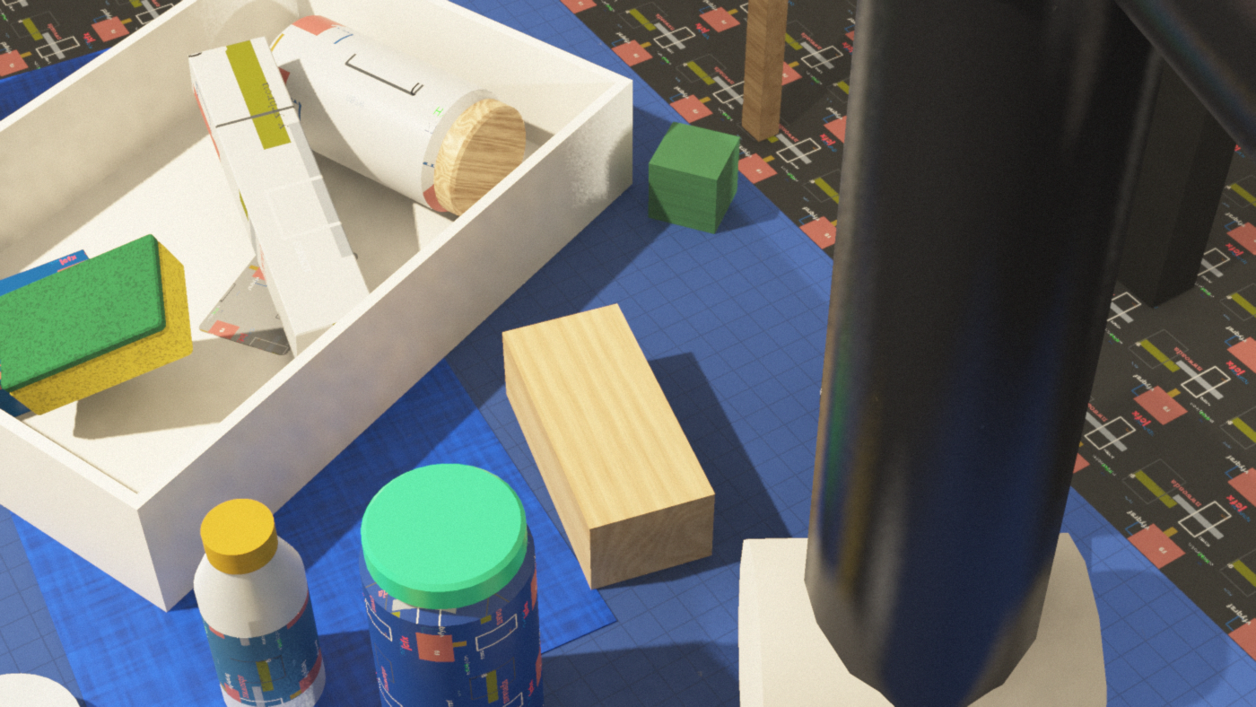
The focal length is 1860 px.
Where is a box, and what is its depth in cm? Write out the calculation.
Location: (277, 189)
Endpoints: (238, 207), (321, 176)
Size in pixels = √((321 − 238)² + (207 − 176)²) = 89 px
Actual size ≈ 4.7 cm
Depth = focal length × actual size ÷ size in pixels = 1860 × 4.7 ÷ 89 = 98.2 cm
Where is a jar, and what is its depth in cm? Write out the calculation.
Location: (451, 591)
Endpoints: (364, 592), (537, 582)
Size in pixels = √((537 − 364)² + (592 − 582)²) = 173 px
Actual size ≈ 6.8 cm
Depth = focal length × actual size ÷ size in pixels = 1860 × 6.8 ÷ 173 = 73.1 cm
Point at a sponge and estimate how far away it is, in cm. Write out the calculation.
Location: (94, 325)
Endpoints: (68, 267), (116, 384)
Size in pixels = √((116 − 68)² + (384 − 267)²) = 126 px
Actual size ≈ 6.5 cm
Depth = focal length × actual size ÷ size in pixels = 1860 × 6.5 ÷ 126 = 96.0 cm
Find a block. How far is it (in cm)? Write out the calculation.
Location: (607, 446)
Endpoints: (540, 472), (673, 414)
Size in pixels = √((673 − 540)² + (472 − 414)²) = 145 px
Actual size ≈ 7.3 cm
Depth = focal length × actual size ÷ size in pixels = 1860 × 7.3 ÷ 145 = 93.6 cm
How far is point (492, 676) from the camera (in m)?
0.748
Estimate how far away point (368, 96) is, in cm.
103.7
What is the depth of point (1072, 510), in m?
0.919
